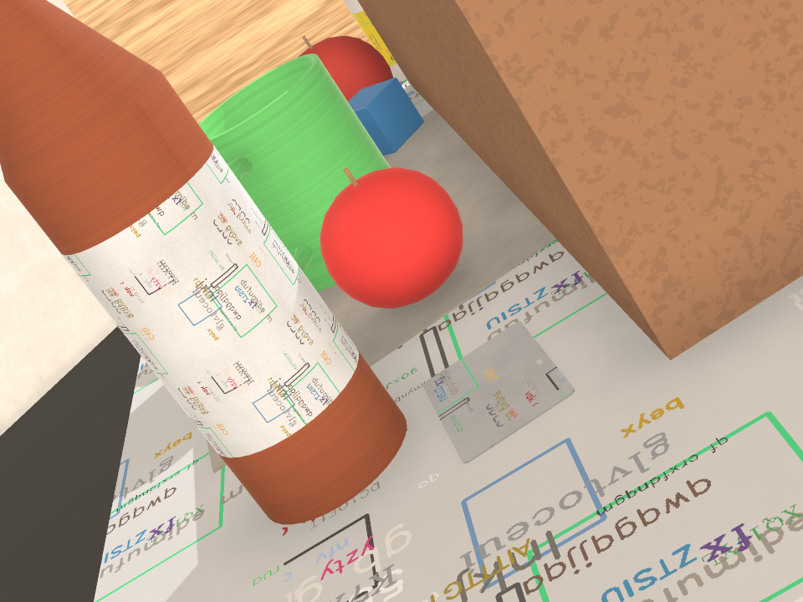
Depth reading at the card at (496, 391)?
22.7 inches

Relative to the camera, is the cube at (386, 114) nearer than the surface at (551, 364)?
no

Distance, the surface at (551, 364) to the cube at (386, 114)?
16.2 inches

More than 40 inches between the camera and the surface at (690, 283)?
no

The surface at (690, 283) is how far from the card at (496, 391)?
4.1 inches

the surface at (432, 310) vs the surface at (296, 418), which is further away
the surface at (432, 310)

